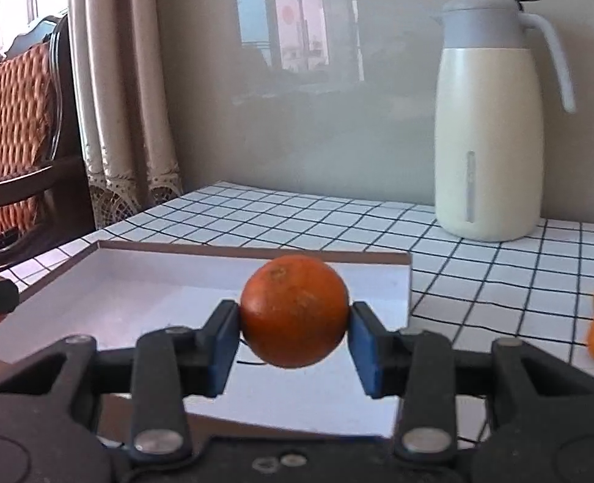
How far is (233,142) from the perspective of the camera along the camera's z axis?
0.82m

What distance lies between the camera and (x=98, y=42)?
72.7 cm

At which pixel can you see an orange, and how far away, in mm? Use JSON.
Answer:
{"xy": [295, 318], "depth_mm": 131}

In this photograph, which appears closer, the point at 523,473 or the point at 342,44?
the point at 523,473

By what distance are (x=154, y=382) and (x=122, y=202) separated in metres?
0.82

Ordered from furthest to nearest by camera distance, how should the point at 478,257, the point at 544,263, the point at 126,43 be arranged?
the point at 126,43 → the point at 478,257 → the point at 544,263

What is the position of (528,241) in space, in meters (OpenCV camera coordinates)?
(0.269, 0.004, 0.483)

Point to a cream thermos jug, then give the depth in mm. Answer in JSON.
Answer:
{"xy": [486, 125], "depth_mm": 448}

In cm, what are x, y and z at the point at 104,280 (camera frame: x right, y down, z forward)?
(-21.3, 4.6, 47.5)

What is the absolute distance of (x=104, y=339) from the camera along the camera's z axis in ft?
1.23

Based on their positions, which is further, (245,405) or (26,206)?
(26,206)

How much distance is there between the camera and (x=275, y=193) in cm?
75.2

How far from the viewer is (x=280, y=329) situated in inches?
5.15

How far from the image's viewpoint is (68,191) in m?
0.90

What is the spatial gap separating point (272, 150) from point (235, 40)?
0.682ft

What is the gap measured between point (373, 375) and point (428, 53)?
0.57m

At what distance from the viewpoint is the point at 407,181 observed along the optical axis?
652mm

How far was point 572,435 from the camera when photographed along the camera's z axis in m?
0.06

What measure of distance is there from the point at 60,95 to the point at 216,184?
426mm
